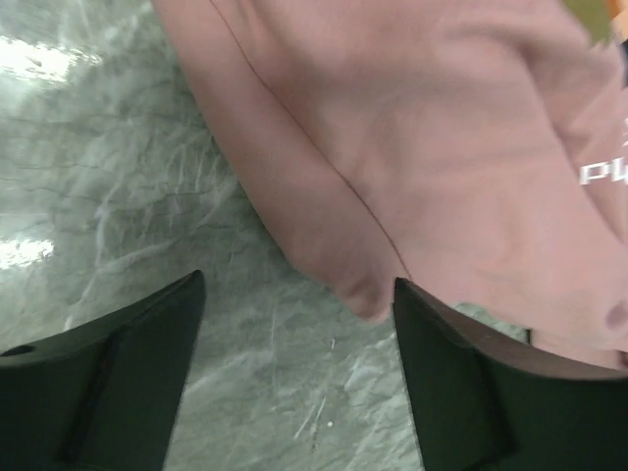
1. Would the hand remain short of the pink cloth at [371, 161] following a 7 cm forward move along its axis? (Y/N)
N
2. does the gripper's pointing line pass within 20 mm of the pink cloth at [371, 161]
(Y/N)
N
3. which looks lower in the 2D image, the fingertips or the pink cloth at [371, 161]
the fingertips
